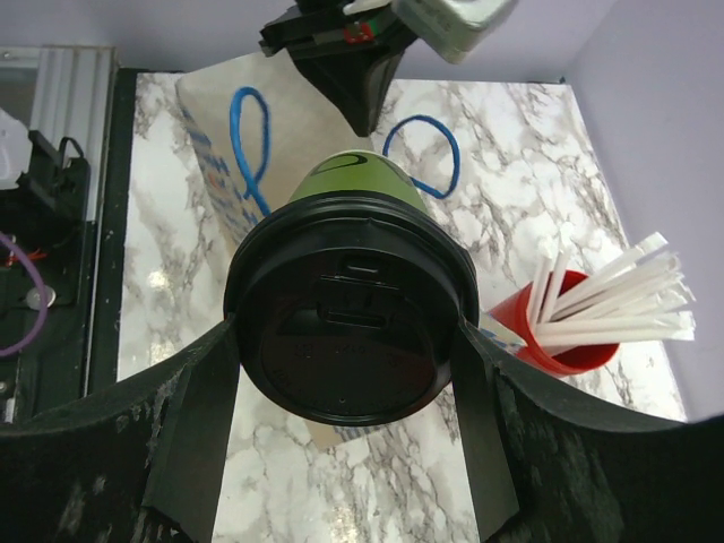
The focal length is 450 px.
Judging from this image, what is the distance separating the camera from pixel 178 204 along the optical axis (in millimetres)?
578

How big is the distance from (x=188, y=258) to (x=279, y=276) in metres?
0.470

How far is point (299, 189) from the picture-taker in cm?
18.6

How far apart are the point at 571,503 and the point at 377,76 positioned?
0.262 m

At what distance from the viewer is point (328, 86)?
300mm

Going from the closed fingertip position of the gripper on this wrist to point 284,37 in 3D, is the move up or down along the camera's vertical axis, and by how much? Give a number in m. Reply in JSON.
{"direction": "up", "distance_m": 0.159}

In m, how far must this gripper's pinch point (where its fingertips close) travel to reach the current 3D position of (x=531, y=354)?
0.341

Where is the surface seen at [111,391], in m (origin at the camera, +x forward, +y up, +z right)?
(0.090, -0.024, -0.052)

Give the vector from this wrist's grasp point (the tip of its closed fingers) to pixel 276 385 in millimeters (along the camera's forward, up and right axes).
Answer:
(3, -18, -24)

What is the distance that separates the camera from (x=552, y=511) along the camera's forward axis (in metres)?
0.071

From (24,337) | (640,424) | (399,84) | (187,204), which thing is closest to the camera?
(640,424)

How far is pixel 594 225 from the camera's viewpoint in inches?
26.54

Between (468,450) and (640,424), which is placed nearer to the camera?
(640,424)

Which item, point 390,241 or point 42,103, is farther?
point 42,103

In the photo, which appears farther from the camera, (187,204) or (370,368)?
(187,204)

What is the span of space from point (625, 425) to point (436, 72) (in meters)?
0.776

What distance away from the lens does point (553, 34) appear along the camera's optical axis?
0.718 m

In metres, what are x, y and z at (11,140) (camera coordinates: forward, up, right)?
(0.395, 0.120, -0.318)

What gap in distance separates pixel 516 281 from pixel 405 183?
1.524 ft

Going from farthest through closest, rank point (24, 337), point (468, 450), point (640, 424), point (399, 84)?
point (399, 84)
point (24, 337)
point (468, 450)
point (640, 424)

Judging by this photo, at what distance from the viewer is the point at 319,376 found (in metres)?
0.149

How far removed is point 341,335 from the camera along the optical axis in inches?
5.47

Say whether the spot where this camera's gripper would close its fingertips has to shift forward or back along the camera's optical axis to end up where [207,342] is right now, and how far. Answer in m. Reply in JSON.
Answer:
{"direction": "back", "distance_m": 0.025}

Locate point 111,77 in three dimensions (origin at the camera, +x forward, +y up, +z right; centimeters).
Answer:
(63.3, 28.3, -36.6)

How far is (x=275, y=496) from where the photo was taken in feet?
1.565

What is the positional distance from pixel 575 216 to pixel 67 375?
0.706 meters

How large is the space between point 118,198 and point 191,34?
27.2 cm
